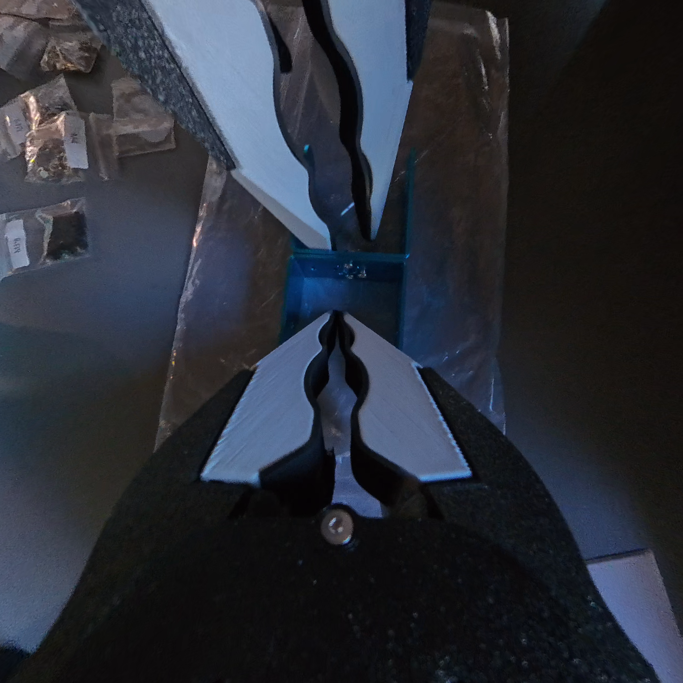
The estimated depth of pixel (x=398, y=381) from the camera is 9.0 centimetres.
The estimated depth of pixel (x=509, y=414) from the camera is 14.4 centimetres.
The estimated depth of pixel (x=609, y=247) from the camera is 15.2 centimetres.
